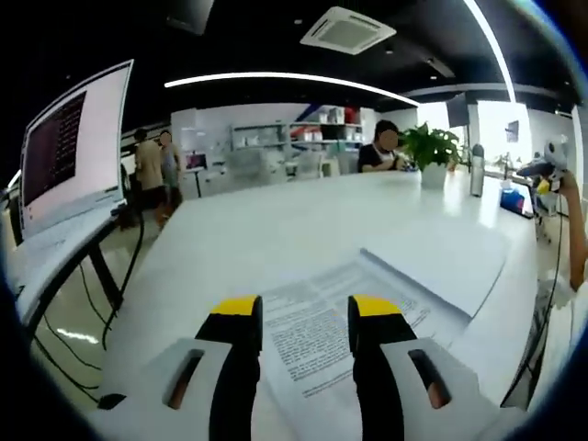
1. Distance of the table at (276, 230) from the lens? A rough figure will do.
around 47 centimetres
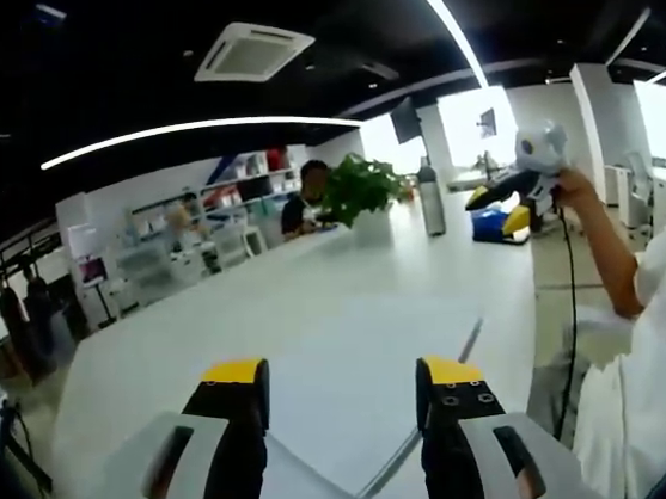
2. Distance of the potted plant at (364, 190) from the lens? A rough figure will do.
around 84 centimetres
